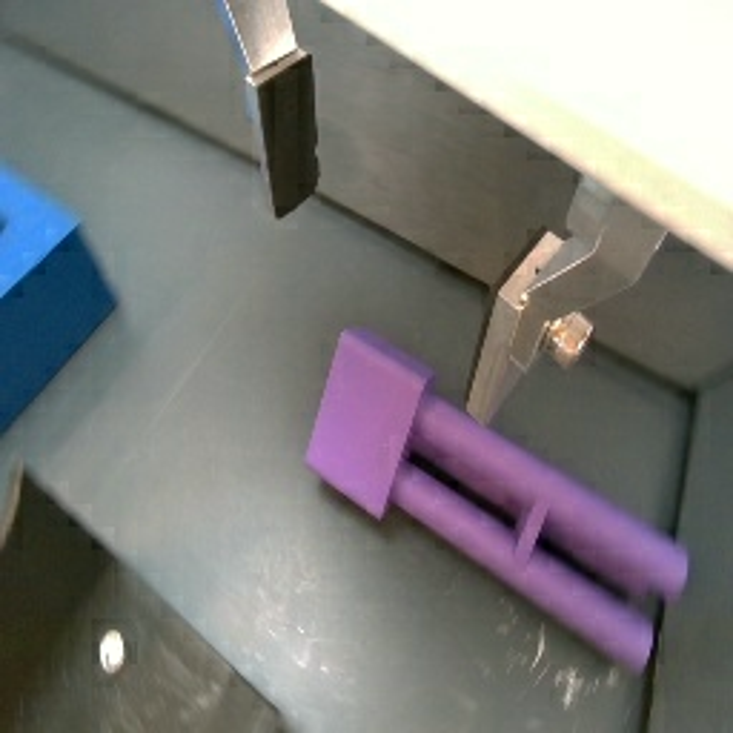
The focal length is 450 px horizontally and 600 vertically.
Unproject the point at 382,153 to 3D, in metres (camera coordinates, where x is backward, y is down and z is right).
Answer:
(-0.291, -0.104, 0.016)

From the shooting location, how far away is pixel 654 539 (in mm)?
170

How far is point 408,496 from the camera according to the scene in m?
0.20

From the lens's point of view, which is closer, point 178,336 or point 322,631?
point 322,631

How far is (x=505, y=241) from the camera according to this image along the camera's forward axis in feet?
0.87

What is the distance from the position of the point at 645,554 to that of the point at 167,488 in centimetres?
21.5

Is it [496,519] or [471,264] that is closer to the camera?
[496,519]

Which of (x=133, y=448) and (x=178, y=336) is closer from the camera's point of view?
(x=133, y=448)

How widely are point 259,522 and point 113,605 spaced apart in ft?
0.22

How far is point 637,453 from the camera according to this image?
229 millimetres

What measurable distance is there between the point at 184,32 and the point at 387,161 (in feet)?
0.63

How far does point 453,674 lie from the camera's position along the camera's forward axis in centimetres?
18.8

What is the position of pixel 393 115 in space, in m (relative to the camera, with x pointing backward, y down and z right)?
(-0.285, -0.120, 0.023)

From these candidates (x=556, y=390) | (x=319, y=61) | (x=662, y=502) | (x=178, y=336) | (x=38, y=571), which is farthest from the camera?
(x=319, y=61)

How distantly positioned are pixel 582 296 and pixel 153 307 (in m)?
0.26

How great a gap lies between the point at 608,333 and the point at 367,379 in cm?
14.8

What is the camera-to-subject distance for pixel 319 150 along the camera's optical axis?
0.31 m

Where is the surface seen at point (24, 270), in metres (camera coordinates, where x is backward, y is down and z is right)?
(-0.228, -0.037, -0.172)

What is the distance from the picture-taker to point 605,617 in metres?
0.17

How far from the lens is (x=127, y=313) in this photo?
279 mm

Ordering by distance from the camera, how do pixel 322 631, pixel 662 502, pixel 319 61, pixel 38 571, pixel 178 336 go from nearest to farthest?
pixel 38 571 → pixel 322 631 → pixel 662 502 → pixel 178 336 → pixel 319 61

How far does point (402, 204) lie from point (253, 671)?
21.6cm

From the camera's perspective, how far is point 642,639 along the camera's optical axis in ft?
0.56
